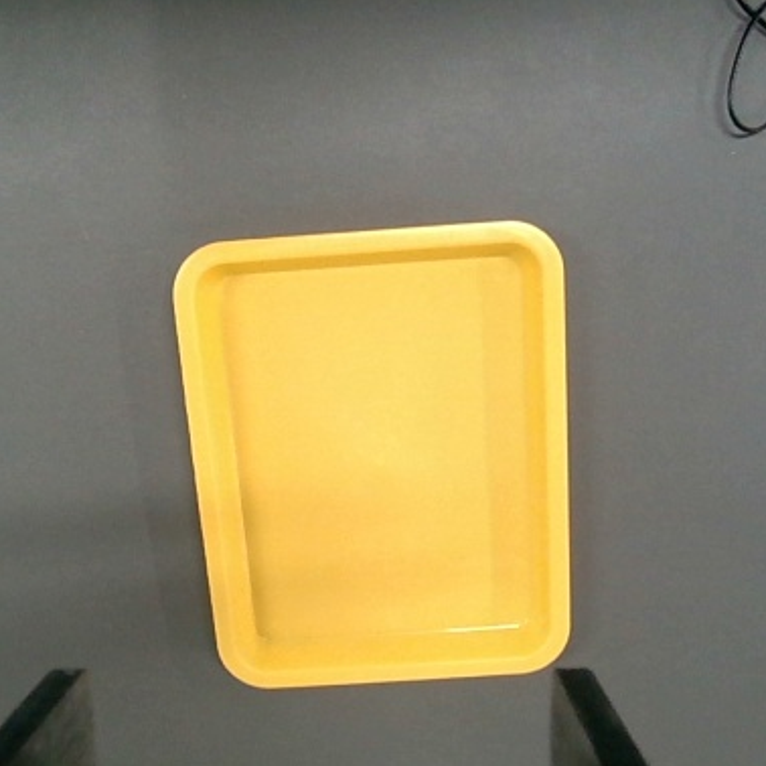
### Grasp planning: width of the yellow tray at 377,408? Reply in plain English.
In reality, the yellow tray at 377,408 is 264 millimetres wide.

